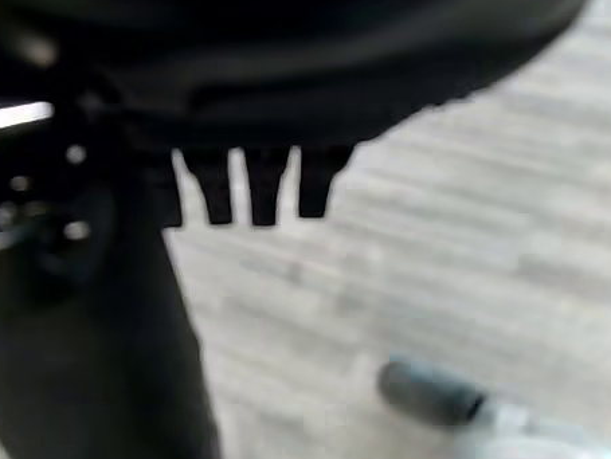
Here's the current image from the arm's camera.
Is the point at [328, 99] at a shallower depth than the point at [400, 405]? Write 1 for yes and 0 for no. 1
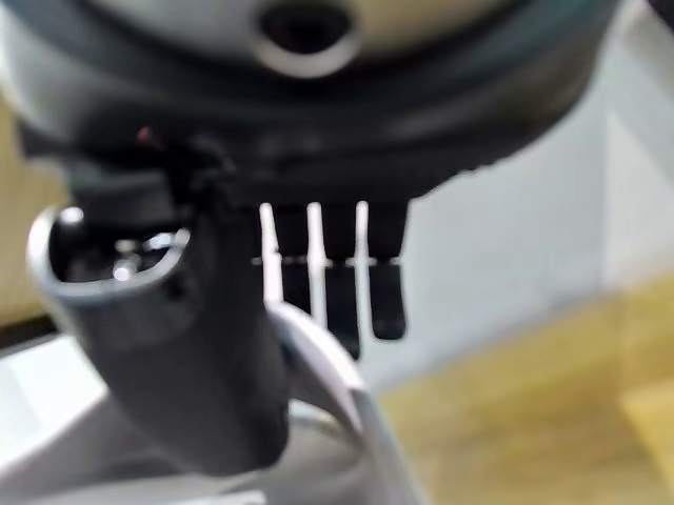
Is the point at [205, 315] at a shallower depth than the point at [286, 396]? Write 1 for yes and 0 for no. 1
